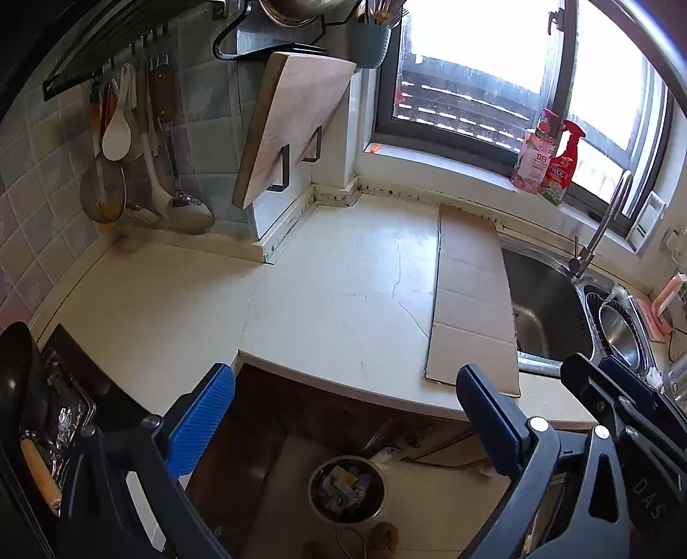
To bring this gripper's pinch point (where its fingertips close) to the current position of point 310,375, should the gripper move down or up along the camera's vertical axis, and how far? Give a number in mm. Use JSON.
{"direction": "down", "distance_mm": 80}

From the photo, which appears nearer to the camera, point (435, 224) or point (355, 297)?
point (355, 297)

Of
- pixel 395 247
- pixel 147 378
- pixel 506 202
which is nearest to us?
pixel 147 378

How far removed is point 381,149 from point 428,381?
2.028 ft

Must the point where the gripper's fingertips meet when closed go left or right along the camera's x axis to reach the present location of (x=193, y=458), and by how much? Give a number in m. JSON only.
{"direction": "left", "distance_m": 0.052}

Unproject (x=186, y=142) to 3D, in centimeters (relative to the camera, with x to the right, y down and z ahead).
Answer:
(-26.3, -25.1, 33.8)

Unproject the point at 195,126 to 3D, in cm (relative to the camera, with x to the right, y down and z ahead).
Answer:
(-23.6, -26.4, 31.6)

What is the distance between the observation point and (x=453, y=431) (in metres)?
0.44

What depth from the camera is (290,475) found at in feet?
2.66

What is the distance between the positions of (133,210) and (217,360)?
0.38 m

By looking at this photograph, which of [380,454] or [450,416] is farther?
[380,454]

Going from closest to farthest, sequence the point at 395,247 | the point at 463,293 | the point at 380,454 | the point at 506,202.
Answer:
the point at 463,293, the point at 395,247, the point at 506,202, the point at 380,454

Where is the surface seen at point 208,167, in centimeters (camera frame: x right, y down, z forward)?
(-22.8, -20.9, 37.3)

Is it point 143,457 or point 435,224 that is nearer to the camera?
point 143,457

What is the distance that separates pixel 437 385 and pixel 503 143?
0.77 m

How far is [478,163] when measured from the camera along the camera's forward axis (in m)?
0.66

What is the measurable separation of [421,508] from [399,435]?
63.0 cm

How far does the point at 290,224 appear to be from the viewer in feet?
1.84

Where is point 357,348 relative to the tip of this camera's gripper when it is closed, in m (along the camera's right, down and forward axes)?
(0.023, 0.048, 0.250)

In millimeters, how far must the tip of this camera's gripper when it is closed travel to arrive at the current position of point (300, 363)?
245

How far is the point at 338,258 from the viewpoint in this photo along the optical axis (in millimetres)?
513

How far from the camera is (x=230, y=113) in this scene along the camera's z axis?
0.975 ft

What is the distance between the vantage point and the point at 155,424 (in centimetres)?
6.2

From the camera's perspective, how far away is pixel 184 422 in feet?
0.22

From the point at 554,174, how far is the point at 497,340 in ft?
1.89

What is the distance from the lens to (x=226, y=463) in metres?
0.42

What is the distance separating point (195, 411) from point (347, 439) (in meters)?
0.70
